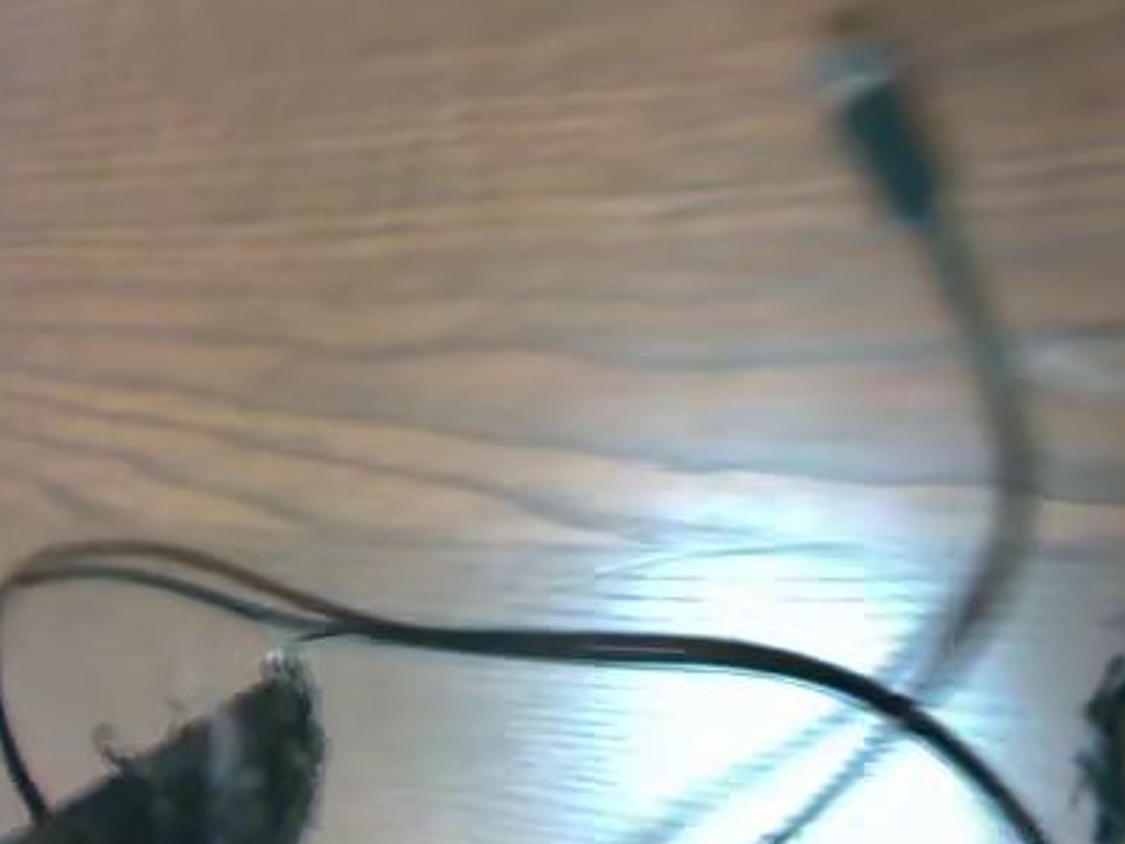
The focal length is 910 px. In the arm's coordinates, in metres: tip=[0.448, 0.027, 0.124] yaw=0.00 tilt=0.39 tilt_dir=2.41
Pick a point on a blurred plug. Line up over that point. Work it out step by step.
Blurred plug: at (871, 121)
Where the gripper would land: (841, 485)
Gap right in the image ≈ 0.004 m
Gap up in the image ≈ 0.084 m
Image right, in the arm's axes = (cos(yaw), sin(yaw)) = (cos(0.00), sin(0.00)) = (1.000, 0.000)
Image up, in the arm's axes = (-sin(yaw), cos(yaw)) = (0.000, 1.000)
Move = gap right × image right + gap up × image up = 0.004 × (1.000, 0.000) + 0.084 × (0.000, 1.000) = (0.004, 0.084) m
Goal = tip + move = (0.448, 0.027) + (0.004, 0.084) = (0.452, 0.111) m
Length of the move = √(0.004² + 0.084²) = 0.084 m
Already lined up (within 0.02 m)? 0.084 ≥ 0.02, so no
